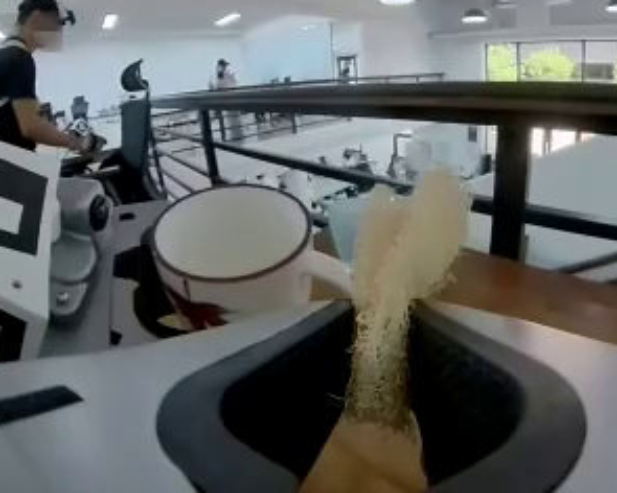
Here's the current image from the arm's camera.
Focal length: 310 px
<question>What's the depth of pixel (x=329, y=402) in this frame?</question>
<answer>approximately 10.6cm</answer>
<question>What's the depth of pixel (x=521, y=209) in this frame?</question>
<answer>approximately 49.1cm</answer>
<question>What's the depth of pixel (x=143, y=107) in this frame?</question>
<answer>approximately 179.4cm</answer>
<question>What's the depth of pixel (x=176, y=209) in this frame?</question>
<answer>approximately 17.7cm</answer>
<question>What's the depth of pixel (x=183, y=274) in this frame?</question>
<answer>approximately 14.2cm</answer>
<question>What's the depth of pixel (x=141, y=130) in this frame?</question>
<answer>approximately 180.3cm</answer>
